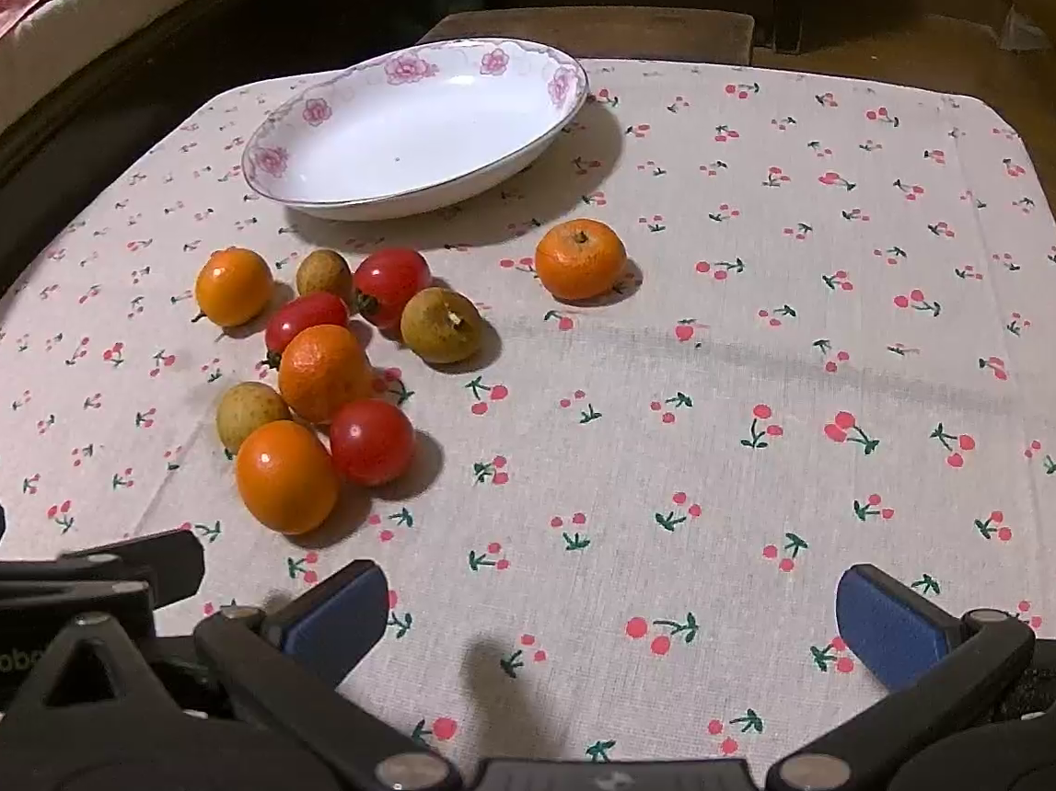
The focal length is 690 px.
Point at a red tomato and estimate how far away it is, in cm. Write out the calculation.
Position in the image: (373, 441)
Edges: (372, 398), (372, 486)
Apparent size = 486 - 398 = 88 px
Physical size: about 2.7 cm
Distance from the camera = focal length * physical size / apparent size = 690 * 2.7 / 88 = 21.2 cm
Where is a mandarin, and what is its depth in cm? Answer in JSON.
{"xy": [321, 371], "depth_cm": 21.2}
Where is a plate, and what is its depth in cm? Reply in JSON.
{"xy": [413, 130], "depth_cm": 35.4}
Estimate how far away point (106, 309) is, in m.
0.28
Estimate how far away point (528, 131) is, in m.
0.34
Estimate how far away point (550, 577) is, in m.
0.19
